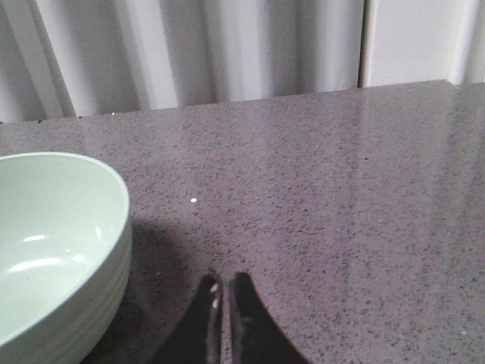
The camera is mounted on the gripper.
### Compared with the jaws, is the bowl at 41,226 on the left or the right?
left

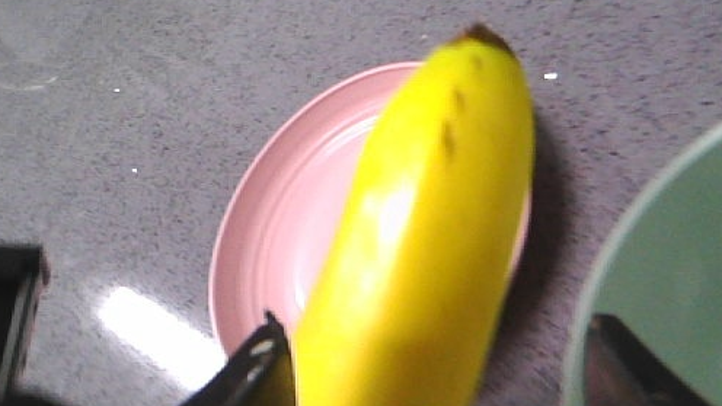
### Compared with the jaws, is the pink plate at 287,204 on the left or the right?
left

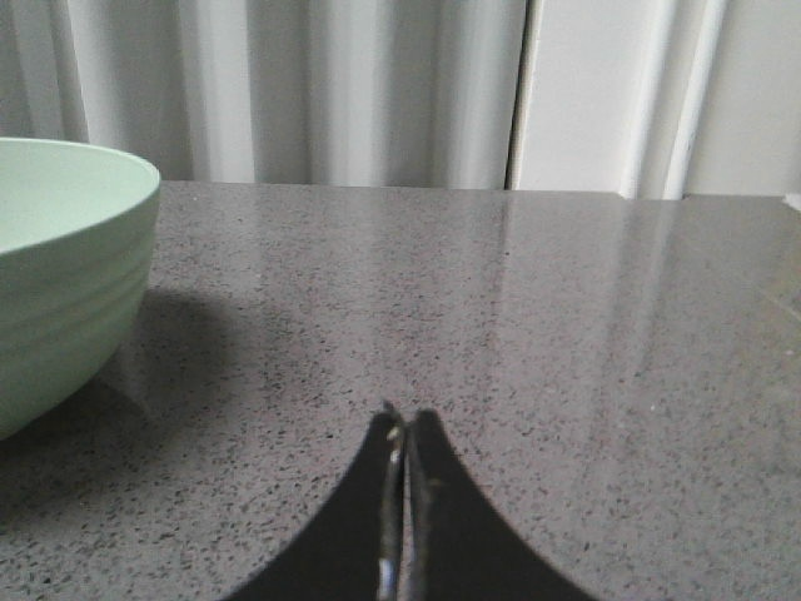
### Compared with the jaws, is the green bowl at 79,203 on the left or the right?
left

